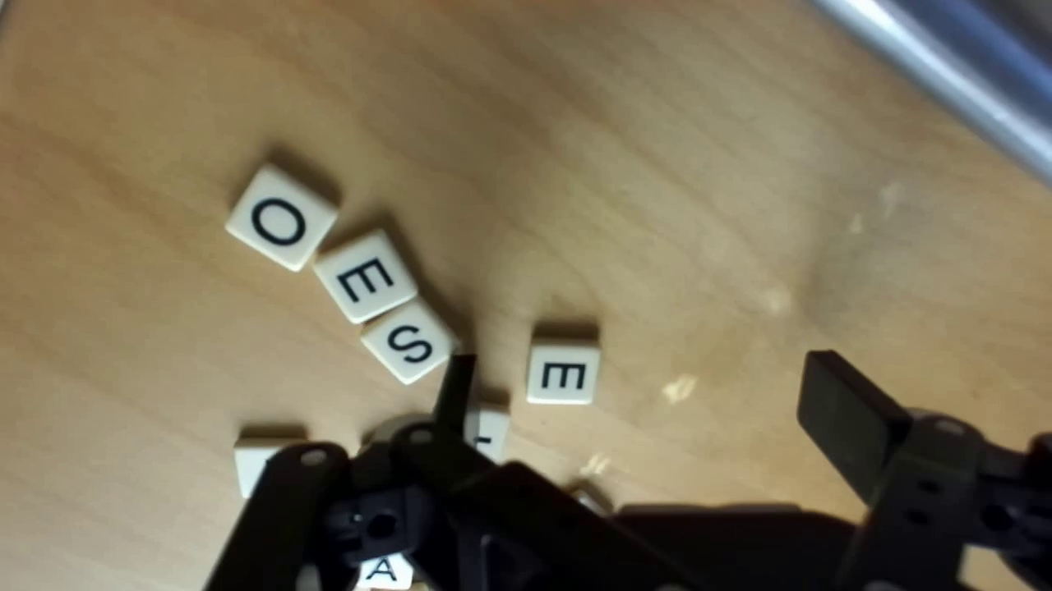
- the metal-looking strip seen at column 945, row 70/the letter tile seen at column 563, row 373 closer to camera: the metal-looking strip
- the letter tile seen at column 563, row 373 grip opening: 2 centimeters
- distance camera to the bench seen at column 698, row 180: 14 centimeters
